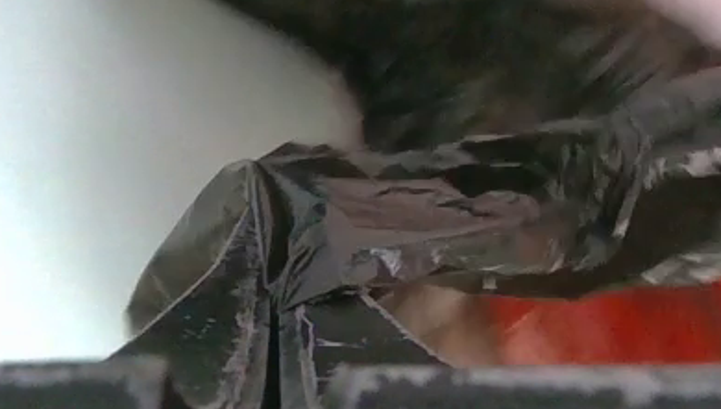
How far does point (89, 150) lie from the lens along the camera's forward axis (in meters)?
0.296

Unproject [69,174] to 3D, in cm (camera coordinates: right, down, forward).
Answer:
(-11.0, -1.1, 29.1)

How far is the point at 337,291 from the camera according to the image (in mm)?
104

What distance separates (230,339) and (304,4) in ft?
0.945

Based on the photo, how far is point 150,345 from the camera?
0.085 metres

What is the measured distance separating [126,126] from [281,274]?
0.219 metres

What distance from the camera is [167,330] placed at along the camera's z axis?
8.9 centimetres

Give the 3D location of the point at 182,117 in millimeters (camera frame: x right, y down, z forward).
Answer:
(-76, -37, 329)

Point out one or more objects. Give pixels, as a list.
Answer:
- bag (461, 221)

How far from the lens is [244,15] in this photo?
351 millimetres

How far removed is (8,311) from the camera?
278 mm

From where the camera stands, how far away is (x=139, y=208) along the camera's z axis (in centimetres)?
31.7

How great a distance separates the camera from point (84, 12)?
288 mm

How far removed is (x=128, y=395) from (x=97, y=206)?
0.284 meters
